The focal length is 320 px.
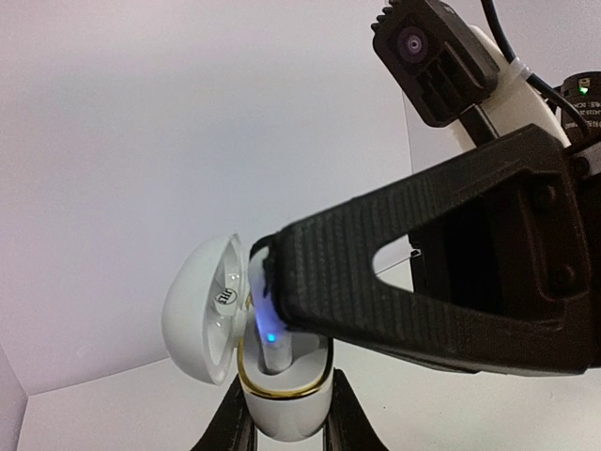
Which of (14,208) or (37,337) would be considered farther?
(37,337)

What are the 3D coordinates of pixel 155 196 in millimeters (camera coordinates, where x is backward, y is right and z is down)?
(-560, -254, -43)

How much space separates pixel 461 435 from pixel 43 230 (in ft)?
2.358

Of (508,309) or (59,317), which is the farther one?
(59,317)

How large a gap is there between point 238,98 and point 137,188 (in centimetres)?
27.1

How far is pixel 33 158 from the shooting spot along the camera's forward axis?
0.426 metres

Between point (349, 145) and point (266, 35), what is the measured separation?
1.129ft

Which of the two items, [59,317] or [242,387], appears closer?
[242,387]

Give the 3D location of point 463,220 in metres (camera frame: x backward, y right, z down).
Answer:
(-0.087, 0.051, 0.000)

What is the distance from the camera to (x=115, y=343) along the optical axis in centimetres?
54.0

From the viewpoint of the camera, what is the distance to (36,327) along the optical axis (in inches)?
17.68

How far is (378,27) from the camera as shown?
11.7cm

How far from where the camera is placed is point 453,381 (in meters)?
0.406

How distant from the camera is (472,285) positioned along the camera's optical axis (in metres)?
0.090

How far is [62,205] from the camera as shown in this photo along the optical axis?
1.532 feet

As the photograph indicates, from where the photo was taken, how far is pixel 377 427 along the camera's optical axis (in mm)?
355

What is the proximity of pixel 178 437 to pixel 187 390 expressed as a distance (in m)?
0.112
